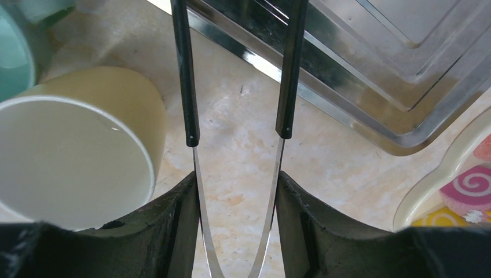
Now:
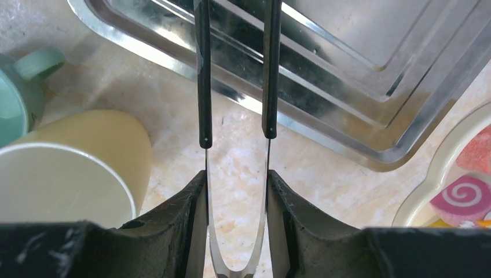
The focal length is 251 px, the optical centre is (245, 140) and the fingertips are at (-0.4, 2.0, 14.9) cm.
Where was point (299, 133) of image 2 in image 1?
[320, 109]
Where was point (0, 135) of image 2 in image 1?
[1, 87]
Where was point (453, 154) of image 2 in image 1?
[472, 143]
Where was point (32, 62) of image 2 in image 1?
[39, 2]
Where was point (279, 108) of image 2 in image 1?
[303, 80]
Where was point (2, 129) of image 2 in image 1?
[3, 80]
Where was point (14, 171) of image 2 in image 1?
[21, 126]
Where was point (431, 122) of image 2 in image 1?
[457, 108]
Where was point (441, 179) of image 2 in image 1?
[456, 167]
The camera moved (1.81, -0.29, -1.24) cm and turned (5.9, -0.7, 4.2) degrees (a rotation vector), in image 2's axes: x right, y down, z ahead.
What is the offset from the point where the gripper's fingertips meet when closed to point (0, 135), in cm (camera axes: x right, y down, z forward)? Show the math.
Match in image 1: (1, 87)
Lens distortion: small
Without the rotation = (1, 87) rotated by (-5.9, 0.7, -4.2) degrees = (8, 131)
Shift in x = 8 - 0 = 8 px, too small to triangulate
Depth by eye ≈ 16.5 cm
Right of the camera ≈ -16.3 cm
Down from the camera ≈ -0.4 cm
From the fingertips = (right, down, depth) - fingertips = (-16.3, -0.4, 16.5) - (-0.4, 2.0, 14.9) = (-15.9, -2.4, 1.6) cm
Would closing now pinch that exact spot? no
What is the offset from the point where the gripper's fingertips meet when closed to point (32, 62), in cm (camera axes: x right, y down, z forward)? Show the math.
Match in image 1: (39, 2)
Lens distortion: small
Without the rotation = (39, 2) rotated by (-5.9, 0.7, -4.2) degrees = (45, 49)
Shift in x = 45 - 32 = 13 px
Pixels from centre = 45 - 245 = -200 px
Depth = (focal length · move right - pixels from centre · move ahead) / shift = (251 · 1.81 - (-200) · (-1.24)) / 13 = (454.31 - 248) / 13 = 206.31 / 13 = 15.9 cm
Right of the camera ≈ -13.7 cm
Down from the camera ≈ -5.0 cm
From the fingertips = (right, down, depth) - fingertips = (-13.7, -5.0, 15.9) - (-0.4, 2.0, 14.9) = (-13.3, -7.0, 1.0) cm
Would closing now pinch that exact spot? no
